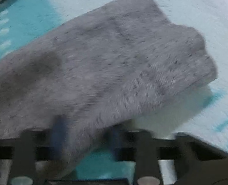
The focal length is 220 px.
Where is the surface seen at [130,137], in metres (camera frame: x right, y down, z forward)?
(0.008, 0.021, 0.099)

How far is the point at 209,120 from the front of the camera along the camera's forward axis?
0.478 feet

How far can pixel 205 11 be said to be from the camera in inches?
7.20

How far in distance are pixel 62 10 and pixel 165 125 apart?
15.2cm

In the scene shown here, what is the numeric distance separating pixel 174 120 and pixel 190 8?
0.112m

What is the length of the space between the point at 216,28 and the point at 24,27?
192 millimetres

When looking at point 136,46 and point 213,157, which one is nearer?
point 213,157

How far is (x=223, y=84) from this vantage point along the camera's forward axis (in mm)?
154

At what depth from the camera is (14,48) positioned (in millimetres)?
198

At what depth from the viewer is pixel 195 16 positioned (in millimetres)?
182

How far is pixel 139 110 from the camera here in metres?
0.127

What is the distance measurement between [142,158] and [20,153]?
43 mm

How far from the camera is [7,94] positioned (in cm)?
14.9

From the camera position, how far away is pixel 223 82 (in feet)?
0.507

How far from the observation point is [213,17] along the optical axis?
0.588 feet

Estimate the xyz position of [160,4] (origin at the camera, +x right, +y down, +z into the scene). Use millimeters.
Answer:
(46, -83, 192)

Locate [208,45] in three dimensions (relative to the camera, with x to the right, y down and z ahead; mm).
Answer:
(81, -37, 168)

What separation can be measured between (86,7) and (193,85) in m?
0.134

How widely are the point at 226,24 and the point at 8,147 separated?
7.69 inches
